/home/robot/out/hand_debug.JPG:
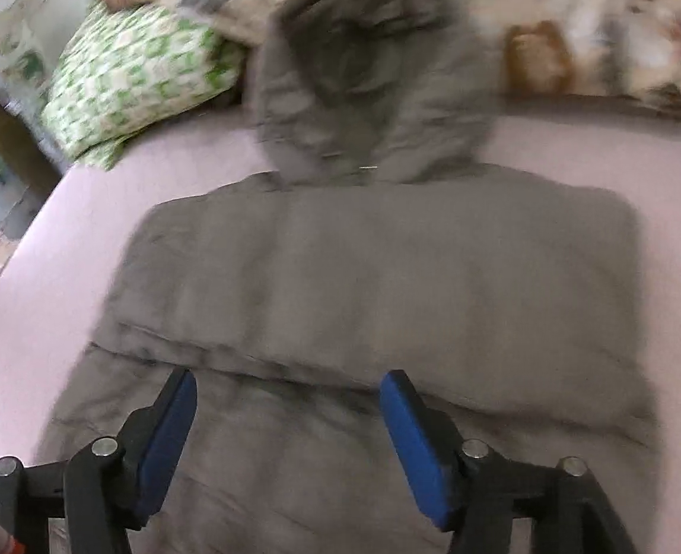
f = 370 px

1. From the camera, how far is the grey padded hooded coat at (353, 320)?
roughly 22.3 cm
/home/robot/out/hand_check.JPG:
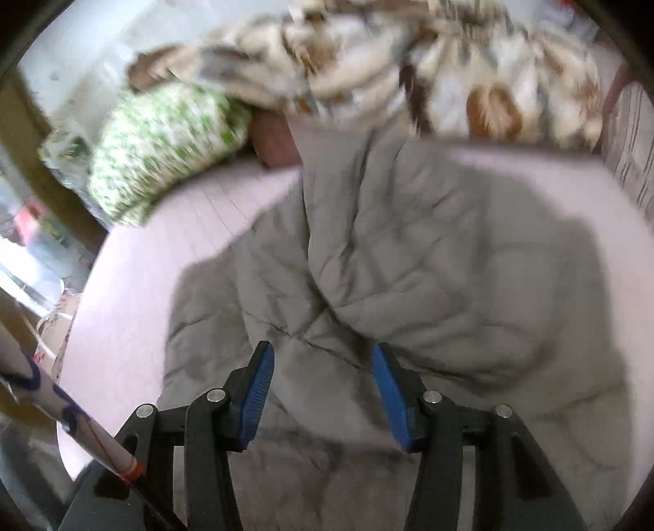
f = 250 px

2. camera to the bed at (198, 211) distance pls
roughly 43.6 cm
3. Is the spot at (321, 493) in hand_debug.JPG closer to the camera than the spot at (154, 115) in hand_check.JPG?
yes
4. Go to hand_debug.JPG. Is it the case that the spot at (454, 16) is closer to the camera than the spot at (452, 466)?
no
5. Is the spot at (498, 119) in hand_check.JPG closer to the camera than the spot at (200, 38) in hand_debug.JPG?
yes
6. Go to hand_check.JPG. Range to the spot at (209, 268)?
roughly 24.5 cm
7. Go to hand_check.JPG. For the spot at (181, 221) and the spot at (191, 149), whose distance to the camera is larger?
the spot at (181, 221)
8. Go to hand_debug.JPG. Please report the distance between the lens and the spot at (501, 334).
roughly 16.8 cm
